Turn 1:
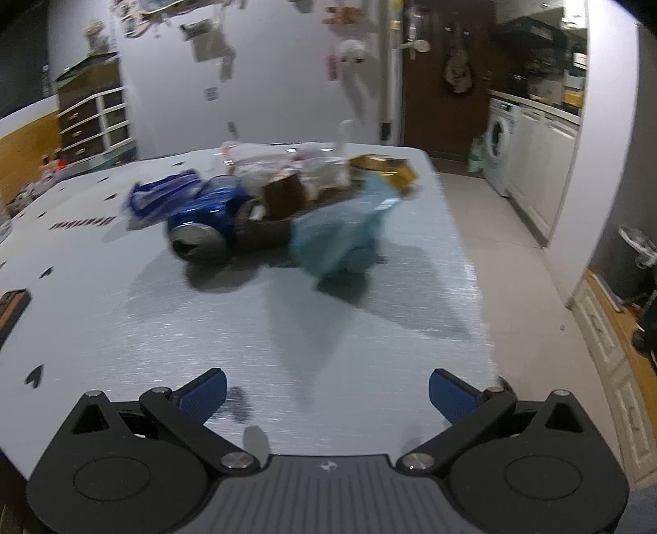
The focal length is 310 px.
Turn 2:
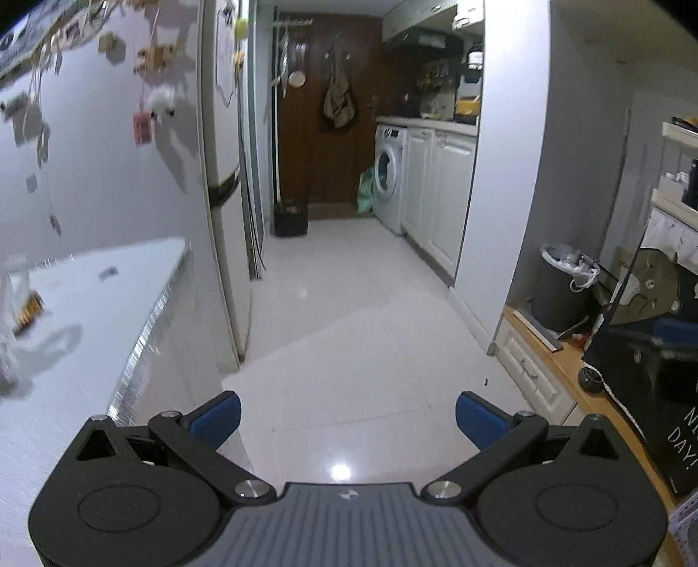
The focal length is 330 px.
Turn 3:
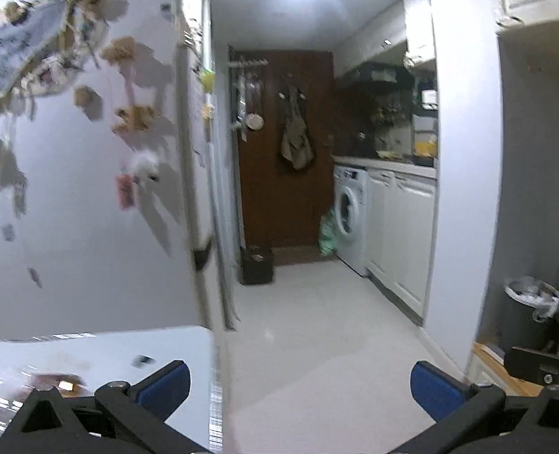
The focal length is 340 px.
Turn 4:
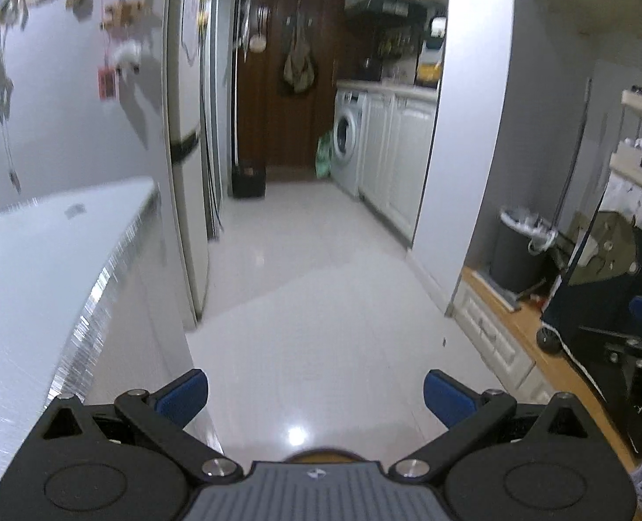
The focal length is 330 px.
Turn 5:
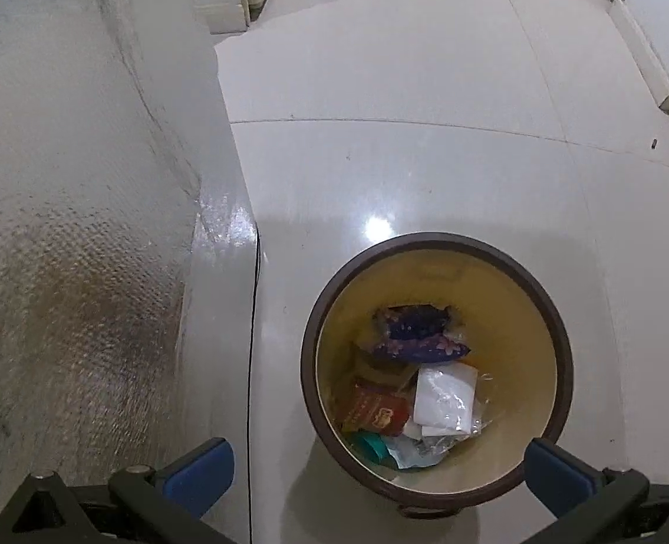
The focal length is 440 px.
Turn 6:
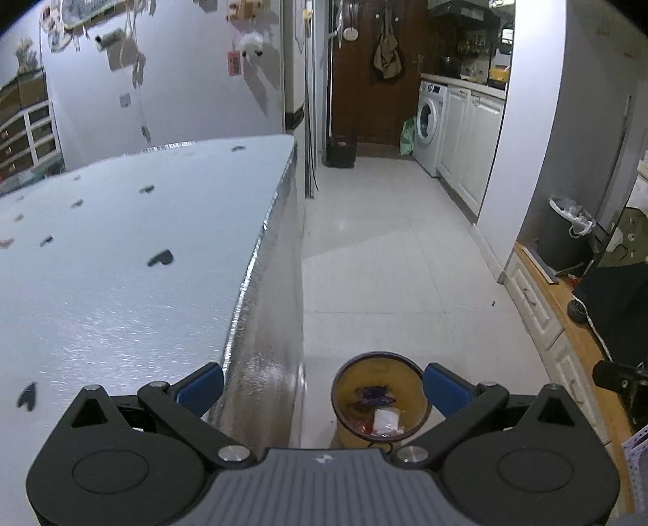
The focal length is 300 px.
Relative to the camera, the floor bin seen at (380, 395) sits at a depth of 818 mm.
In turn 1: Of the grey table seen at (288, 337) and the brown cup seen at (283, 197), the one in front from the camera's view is the grey table.
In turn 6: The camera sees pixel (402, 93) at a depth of 2520 mm.
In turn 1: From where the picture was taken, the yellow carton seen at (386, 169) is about 387 mm away.
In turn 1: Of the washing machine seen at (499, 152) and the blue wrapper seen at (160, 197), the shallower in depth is the blue wrapper.
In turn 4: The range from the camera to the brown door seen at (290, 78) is 2615 mm.
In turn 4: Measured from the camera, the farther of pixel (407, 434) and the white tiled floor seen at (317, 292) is the white tiled floor seen at (317, 292).
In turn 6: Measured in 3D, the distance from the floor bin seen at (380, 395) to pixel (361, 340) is 328 mm.
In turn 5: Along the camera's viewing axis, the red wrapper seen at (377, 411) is 498 mm out.
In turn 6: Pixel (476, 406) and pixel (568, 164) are 1417 mm apart.
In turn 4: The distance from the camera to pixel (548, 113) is 916 mm.
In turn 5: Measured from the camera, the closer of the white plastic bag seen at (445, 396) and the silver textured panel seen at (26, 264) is the silver textured panel.
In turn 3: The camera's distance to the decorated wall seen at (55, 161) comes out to 874 mm.
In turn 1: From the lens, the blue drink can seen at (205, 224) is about 251 mm away.
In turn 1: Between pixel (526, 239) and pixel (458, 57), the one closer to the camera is pixel (526, 239).
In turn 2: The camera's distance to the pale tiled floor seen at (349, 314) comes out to 1612 mm.
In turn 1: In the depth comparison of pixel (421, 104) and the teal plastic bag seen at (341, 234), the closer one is the teal plastic bag seen at (341, 234).
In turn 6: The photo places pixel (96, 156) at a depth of 989 mm.
